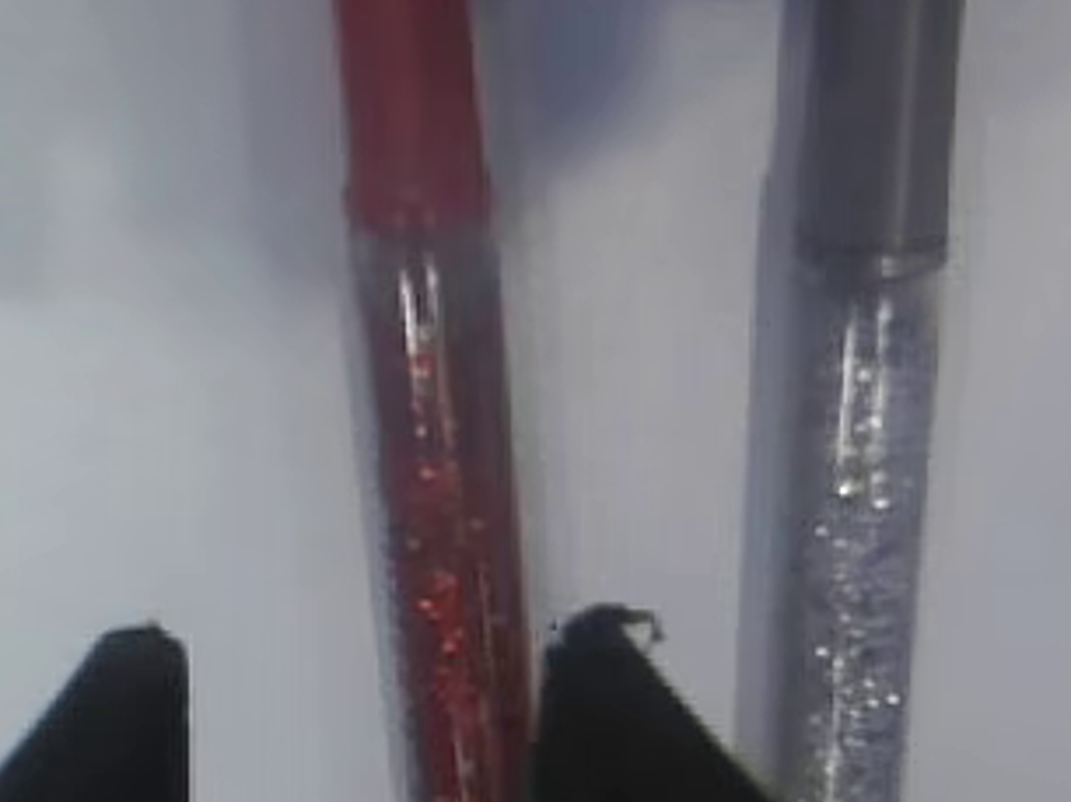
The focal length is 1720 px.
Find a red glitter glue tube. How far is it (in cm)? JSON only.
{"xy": [421, 225], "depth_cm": 16.0}
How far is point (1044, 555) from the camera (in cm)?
18.5
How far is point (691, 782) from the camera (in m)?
0.094
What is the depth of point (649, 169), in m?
0.168
